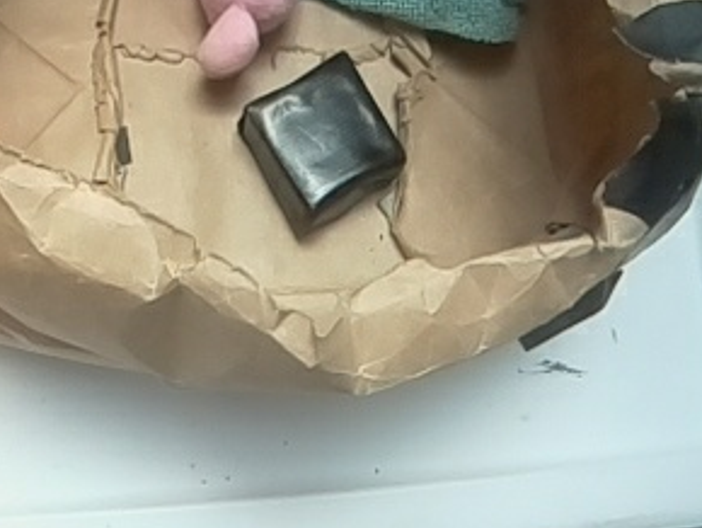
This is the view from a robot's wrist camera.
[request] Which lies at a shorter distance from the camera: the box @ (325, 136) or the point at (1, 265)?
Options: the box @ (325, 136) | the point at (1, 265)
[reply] the point at (1, 265)
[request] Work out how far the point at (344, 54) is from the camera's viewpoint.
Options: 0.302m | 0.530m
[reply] 0.302m
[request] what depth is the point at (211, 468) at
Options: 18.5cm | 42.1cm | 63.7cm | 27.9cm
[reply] 27.9cm
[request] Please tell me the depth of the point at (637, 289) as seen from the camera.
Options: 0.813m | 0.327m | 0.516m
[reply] 0.327m
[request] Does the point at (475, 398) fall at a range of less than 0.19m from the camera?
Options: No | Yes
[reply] No
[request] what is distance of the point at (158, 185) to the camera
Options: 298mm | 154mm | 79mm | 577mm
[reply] 298mm
